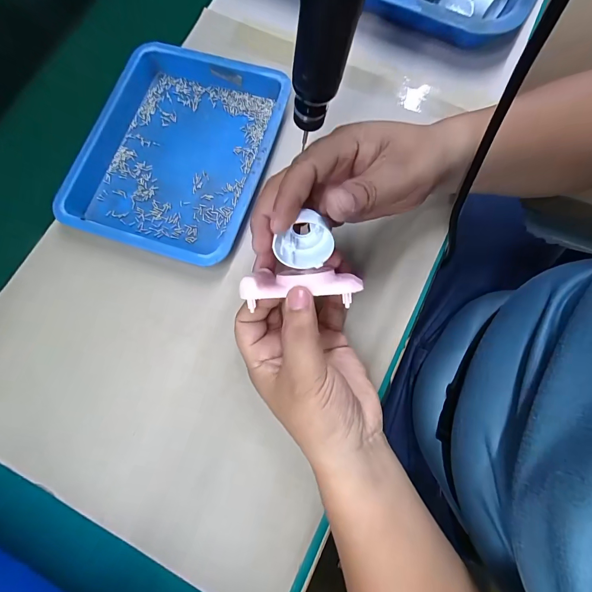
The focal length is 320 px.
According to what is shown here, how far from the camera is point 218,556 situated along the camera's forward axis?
0.244 metres

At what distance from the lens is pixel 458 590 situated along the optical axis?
0.206 metres

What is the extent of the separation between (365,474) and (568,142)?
29.0cm

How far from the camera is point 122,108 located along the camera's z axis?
0.333 metres

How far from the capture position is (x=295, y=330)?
0.600ft

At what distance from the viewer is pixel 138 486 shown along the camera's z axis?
260 mm

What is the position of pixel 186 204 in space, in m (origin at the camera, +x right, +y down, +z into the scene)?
(-0.108, -0.090, 0.311)

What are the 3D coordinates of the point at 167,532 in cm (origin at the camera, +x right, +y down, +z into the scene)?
(-10.1, 18.6, 24.9)

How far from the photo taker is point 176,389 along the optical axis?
0.283 metres

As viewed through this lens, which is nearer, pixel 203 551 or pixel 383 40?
pixel 203 551

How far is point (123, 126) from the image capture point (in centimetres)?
33.4

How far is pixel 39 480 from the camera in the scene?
0.256 meters

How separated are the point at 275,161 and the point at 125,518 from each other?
1.087ft

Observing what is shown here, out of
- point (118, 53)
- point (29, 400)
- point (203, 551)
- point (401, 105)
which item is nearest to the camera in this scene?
point (203, 551)

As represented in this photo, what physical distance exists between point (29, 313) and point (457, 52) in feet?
1.697

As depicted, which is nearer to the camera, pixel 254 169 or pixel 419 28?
pixel 254 169

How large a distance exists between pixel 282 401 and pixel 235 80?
0.326 m

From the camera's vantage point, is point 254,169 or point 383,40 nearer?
point 254,169

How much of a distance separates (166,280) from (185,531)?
20.9 centimetres

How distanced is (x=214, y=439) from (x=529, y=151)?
344 millimetres

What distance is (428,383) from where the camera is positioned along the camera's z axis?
14.56 inches

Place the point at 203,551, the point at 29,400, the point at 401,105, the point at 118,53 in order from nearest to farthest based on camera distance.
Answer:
1. the point at 203,551
2. the point at 29,400
3. the point at 401,105
4. the point at 118,53

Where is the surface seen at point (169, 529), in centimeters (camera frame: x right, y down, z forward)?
(-10.0, 18.4, 24.9)
